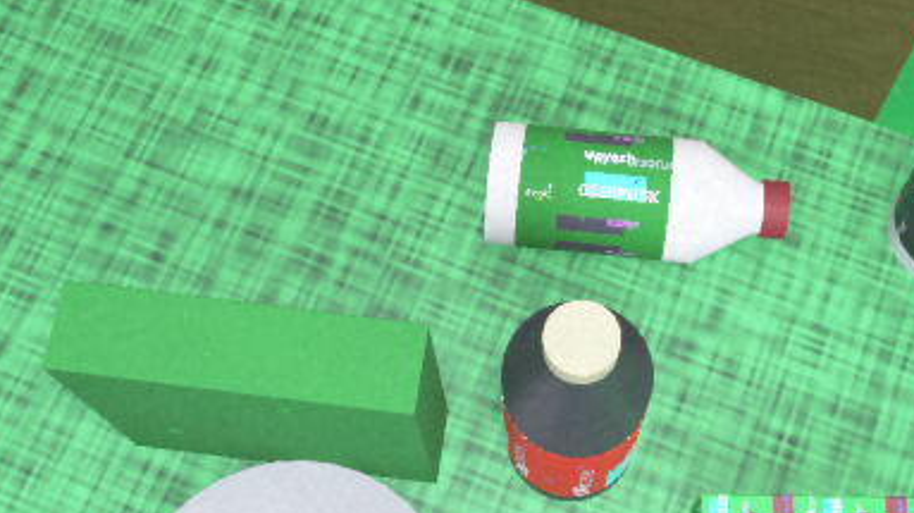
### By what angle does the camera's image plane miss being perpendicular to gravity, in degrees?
20°

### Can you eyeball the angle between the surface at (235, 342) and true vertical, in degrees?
90°

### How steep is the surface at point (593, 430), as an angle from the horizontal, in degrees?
61°

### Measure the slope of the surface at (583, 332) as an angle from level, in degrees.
0°

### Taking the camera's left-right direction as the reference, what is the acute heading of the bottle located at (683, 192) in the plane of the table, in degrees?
7°

